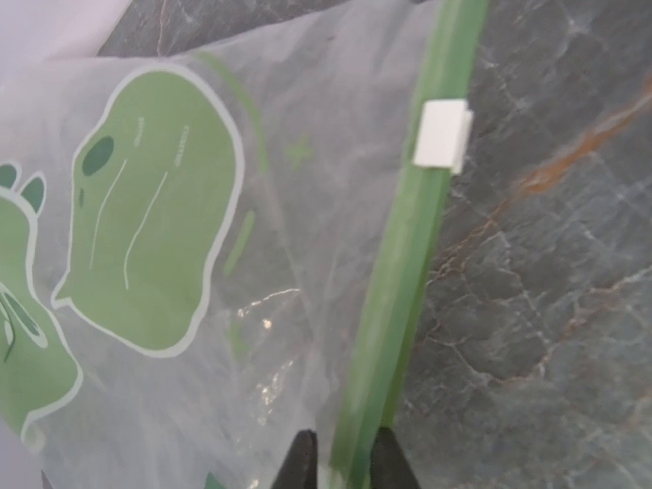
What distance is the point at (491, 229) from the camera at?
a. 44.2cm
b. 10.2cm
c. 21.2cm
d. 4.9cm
b
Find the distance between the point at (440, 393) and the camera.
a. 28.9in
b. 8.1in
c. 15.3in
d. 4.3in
d
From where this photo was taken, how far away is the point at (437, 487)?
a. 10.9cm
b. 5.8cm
a
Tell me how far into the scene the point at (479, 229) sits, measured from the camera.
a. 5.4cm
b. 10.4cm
b
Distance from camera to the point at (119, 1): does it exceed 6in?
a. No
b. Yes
b
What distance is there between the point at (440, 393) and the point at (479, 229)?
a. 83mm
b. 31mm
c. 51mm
c
